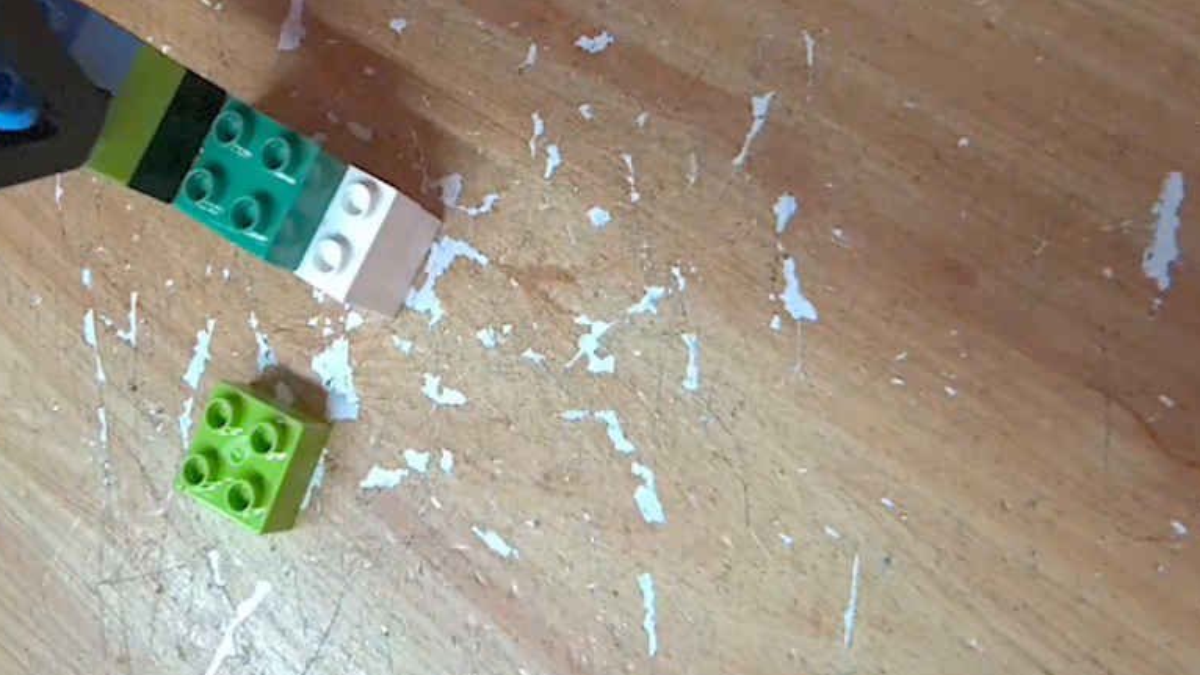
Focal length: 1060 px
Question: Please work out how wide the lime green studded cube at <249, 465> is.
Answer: About 36 mm

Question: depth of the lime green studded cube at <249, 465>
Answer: About 303 mm

